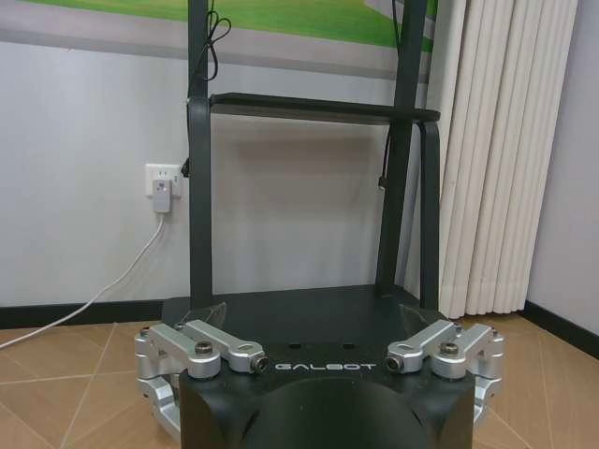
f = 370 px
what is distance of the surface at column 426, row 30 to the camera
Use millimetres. 1013 millimetres
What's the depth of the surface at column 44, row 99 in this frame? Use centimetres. 84.1 centimetres
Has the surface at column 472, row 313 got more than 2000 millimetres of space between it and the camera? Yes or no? no
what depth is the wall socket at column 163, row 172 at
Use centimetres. 93.5 centimetres
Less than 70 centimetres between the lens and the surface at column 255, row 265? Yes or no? no
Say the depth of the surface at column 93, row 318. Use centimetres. 98.2 centimetres
